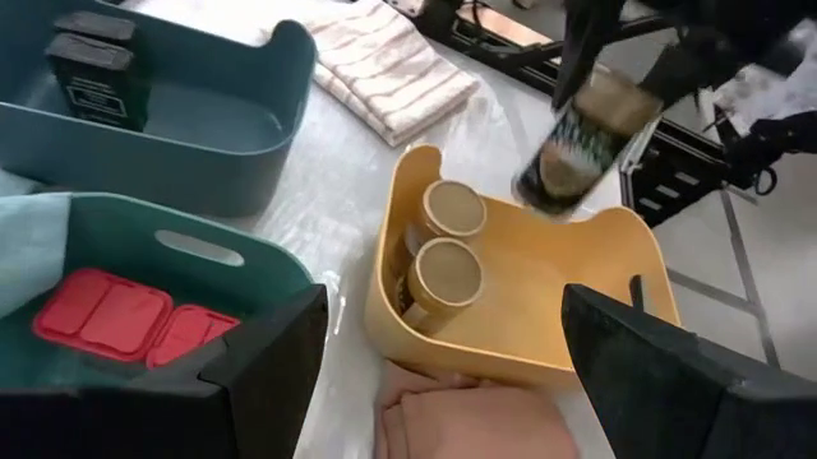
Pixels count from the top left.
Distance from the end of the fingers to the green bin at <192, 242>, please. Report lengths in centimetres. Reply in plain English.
About 24.9 cm straight-line.

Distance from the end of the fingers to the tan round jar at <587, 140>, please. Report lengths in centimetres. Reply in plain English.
About 22.7 cm straight-line.

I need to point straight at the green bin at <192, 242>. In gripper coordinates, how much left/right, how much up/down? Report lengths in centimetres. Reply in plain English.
It's 16.8 cm left and 5.2 cm down.

